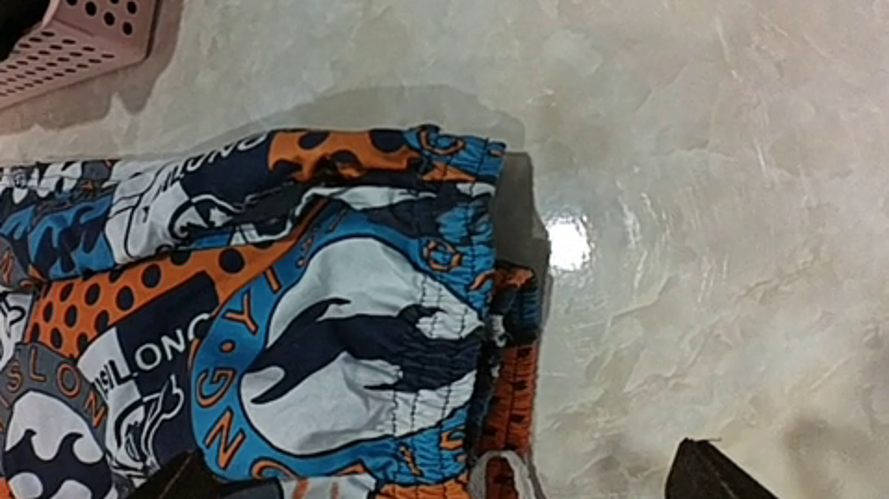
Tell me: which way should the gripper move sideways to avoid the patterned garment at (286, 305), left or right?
right
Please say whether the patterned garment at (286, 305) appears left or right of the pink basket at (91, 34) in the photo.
right
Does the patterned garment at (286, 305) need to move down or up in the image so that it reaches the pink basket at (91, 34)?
up
